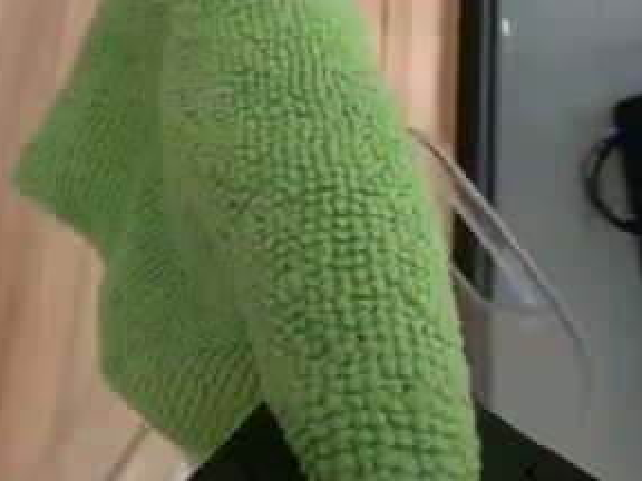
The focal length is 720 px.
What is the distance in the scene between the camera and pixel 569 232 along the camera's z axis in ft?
6.511

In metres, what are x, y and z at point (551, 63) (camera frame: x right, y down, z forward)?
(0.638, -0.491, 2.051)

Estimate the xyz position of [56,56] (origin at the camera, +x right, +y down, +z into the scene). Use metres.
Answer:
(-0.111, -0.077, 0.302)

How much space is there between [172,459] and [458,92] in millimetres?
292

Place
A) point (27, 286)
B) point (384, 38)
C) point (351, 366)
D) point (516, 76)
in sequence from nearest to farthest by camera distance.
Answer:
1. point (351, 366)
2. point (27, 286)
3. point (384, 38)
4. point (516, 76)

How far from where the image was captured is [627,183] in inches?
82.67

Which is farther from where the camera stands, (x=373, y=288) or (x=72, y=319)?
(x=72, y=319)

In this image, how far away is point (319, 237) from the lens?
87 mm

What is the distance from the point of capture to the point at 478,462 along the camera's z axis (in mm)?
73

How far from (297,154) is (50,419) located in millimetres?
227

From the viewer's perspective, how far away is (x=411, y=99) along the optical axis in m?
0.443

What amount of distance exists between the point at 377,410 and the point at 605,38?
8.016 ft

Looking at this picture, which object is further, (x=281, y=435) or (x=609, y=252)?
(x=609, y=252)

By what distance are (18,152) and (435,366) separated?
0.824ft

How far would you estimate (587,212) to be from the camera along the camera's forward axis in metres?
2.052

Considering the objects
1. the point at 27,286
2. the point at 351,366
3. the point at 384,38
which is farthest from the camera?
the point at 384,38

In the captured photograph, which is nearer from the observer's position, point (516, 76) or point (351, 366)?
point (351, 366)

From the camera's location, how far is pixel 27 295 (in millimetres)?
281

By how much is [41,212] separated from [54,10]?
8.7 cm

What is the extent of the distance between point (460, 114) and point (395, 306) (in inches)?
15.85

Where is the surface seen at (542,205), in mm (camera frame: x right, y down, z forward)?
(576, -89, 1919)

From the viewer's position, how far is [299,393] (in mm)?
78

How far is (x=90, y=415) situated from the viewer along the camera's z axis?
0.290 m
